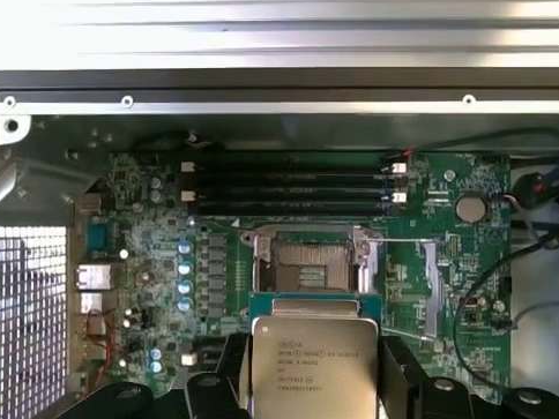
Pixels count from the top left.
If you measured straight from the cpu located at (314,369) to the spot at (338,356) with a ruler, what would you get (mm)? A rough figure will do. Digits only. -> 9
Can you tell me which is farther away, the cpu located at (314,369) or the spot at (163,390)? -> spot at (163,390)
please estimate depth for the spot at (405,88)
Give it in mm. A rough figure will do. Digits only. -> 182
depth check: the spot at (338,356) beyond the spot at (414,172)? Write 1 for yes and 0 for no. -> 0
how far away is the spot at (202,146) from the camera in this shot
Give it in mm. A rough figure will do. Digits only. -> 323
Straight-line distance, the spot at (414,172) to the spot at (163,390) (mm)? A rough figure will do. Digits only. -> 244
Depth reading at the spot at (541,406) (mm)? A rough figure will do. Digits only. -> 95
